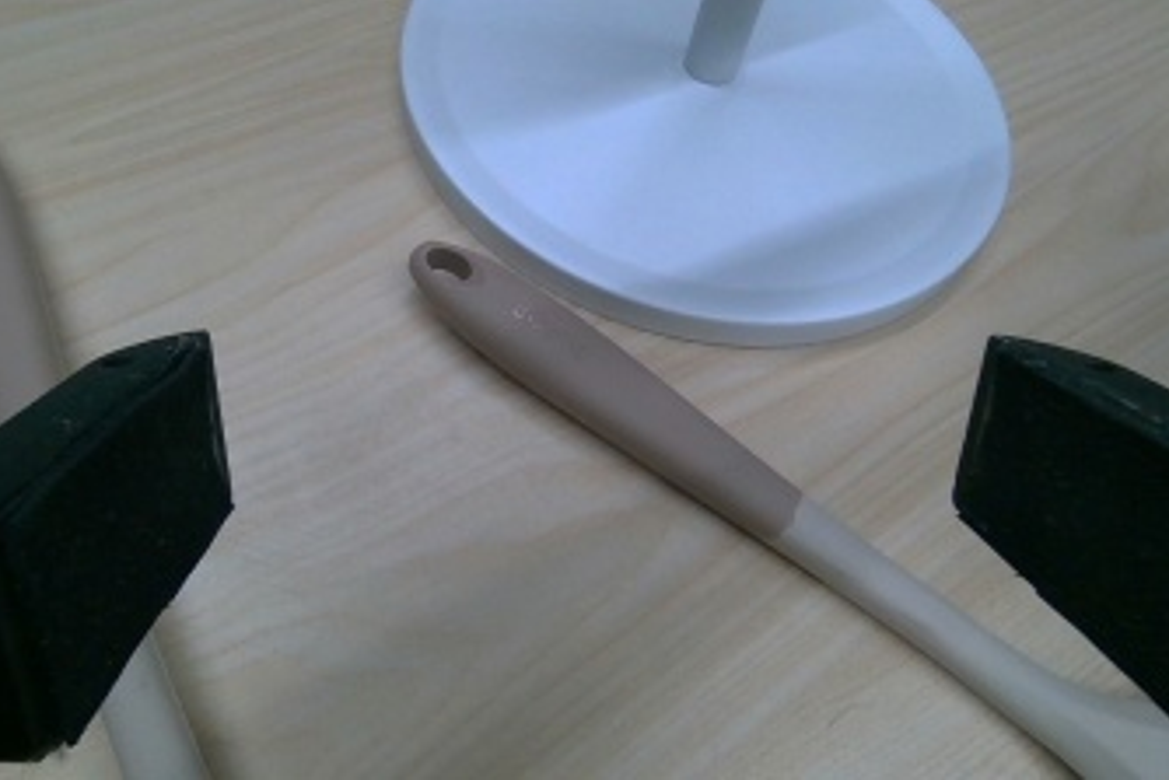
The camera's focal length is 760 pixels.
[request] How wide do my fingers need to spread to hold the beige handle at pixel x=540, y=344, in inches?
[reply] Something like 0.8 in.
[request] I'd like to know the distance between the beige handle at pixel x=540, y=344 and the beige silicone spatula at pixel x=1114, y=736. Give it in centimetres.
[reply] Best guess: 15.7 cm.
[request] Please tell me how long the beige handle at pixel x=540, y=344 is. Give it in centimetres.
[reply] close to 11.8 cm
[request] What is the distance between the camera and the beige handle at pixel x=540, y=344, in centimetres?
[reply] 19.7 cm, roughly.
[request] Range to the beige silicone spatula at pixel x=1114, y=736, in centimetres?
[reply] I'd estimate 16.7 cm.
